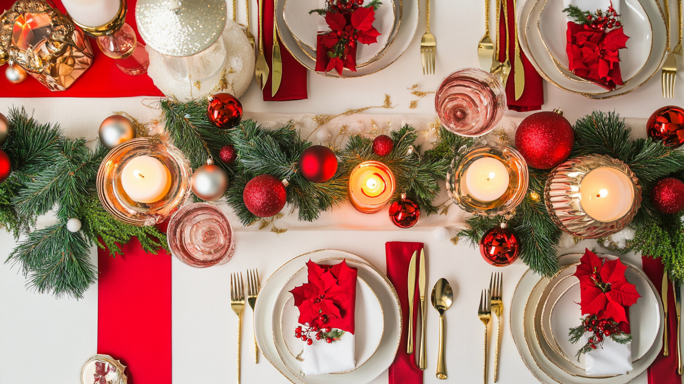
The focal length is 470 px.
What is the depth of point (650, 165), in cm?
80.1
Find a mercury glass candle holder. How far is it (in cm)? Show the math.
Location: (133, 207)
Edge pixels: (100, 197), (189, 164)
Size in the image = √((189 - 100)² + (197 - 164)²) = 95 px
Physical size ≈ 15.4 cm
Depth = focal length · physical size / size in the image = 470 · 15.4 / 95 = 76.2 cm
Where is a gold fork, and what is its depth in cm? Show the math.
Location: (497, 311)
Edge pixels: (496, 381), (497, 272)
Size in the image = √((497 - 496)² + (381 - 272)²) = 109 px
Physical size ≈ 20.4 cm
Depth = focal length · physical size / size in the image = 470 · 20.4 / 109 = 88.0 cm
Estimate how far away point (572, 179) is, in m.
0.747
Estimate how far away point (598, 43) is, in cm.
82.2
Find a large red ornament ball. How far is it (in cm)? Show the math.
Location: (544, 139)
Edge pixels: (520, 153), (571, 125)
Size in the image = √((571 - 520)² + (153 - 125)²) = 58 px
Physical size ≈ 9.5 cm
Depth = focal length · physical size / size in the image = 470 · 9.5 / 58 = 77.0 cm
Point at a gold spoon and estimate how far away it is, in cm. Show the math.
Location: (442, 306)
Edge pixels: (441, 379), (442, 278)
Size in the image = √((442 - 441)² + (379 - 278)²) = 101 px
Physical size ≈ 19.0 cm
Depth = focal length · physical size / size in the image = 470 · 19.0 / 101 = 88.4 cm
